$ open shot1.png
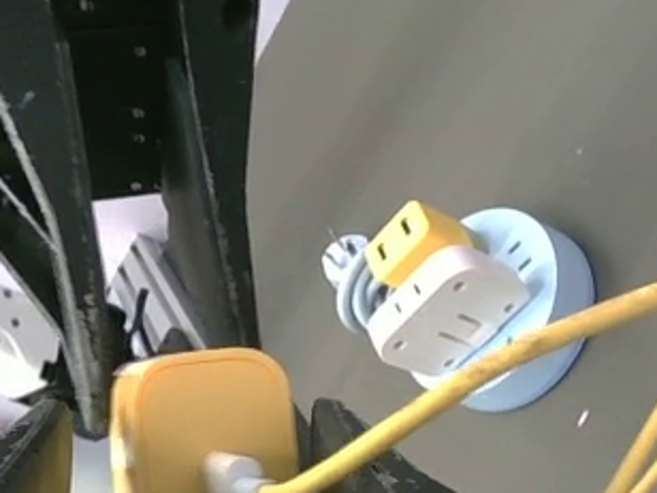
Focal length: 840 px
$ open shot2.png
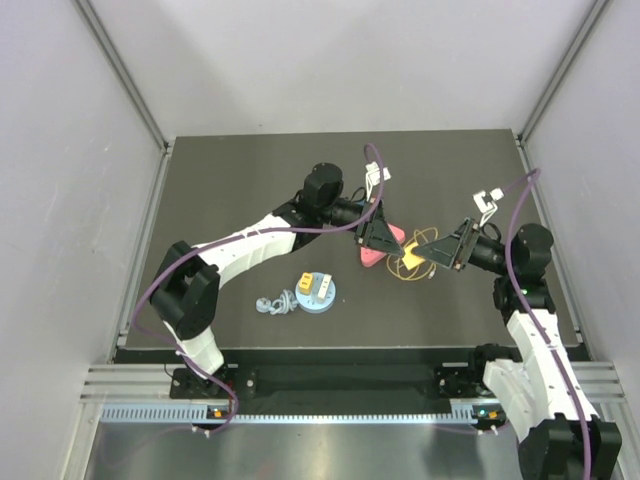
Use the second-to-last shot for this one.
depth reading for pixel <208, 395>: 0.135 m.
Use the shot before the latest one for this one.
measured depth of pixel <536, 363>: 0.400 m.
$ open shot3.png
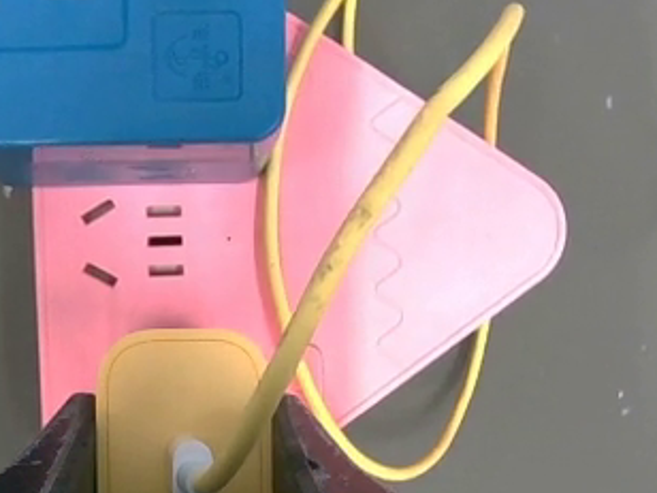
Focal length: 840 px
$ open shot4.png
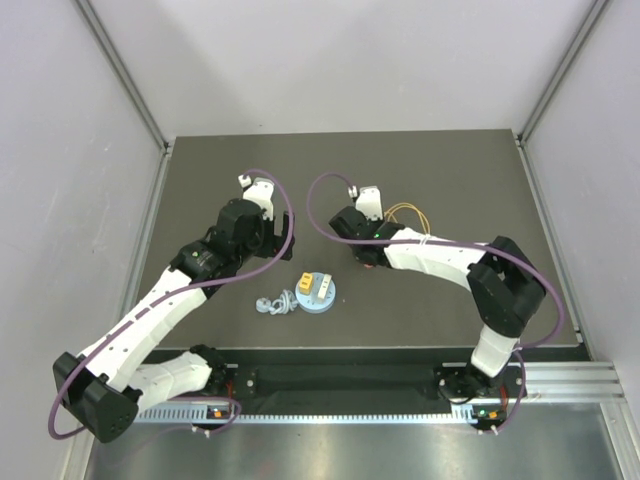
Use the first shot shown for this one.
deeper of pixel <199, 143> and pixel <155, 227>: Pixel <155, 227>.
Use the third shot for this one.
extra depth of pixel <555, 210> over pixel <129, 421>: 0.063 m.
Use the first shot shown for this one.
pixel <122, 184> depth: 0.222 m.
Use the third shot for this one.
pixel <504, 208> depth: 0.188 m.
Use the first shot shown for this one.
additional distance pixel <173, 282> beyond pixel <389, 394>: 0.314 m.
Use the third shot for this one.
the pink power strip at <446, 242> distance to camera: 0.186 m.
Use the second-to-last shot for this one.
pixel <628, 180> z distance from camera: 0.255 m.
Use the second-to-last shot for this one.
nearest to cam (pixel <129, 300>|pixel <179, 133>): Pixel <179, 133>.
